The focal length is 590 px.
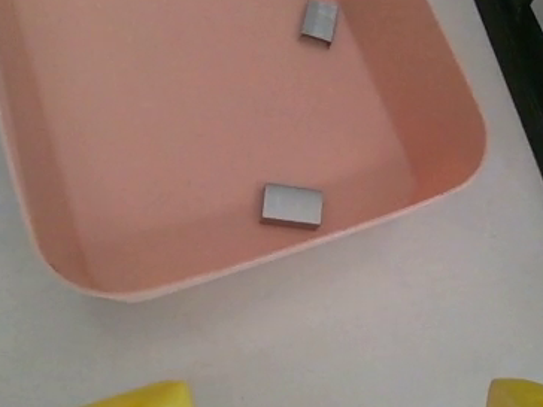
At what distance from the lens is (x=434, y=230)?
208 mm

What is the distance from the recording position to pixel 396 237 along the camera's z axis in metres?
0.205

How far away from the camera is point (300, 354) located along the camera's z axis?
0.187 meters

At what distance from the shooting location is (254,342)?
7.34 inches

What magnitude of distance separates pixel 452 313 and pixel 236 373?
7.6 centimetres

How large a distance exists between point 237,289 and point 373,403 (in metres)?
0.056

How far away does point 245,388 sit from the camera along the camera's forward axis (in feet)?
0.596

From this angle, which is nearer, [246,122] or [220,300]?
[220,300]

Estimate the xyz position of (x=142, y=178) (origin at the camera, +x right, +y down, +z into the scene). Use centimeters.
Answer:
(-4.2, -0.8, 19.8)

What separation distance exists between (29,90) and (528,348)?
0.192 meters

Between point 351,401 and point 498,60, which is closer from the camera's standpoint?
point 351,401

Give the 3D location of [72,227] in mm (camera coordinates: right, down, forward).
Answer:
(-61, 7, 189)

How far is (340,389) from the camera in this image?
0.185 metres

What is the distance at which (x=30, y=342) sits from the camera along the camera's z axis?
0.178 meters

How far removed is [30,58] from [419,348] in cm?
16.4

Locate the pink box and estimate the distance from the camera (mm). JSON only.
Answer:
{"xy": [181, 103], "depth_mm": 209}

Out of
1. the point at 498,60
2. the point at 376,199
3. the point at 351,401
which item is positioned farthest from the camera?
the point at 498,60

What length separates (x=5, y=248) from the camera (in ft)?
0.610
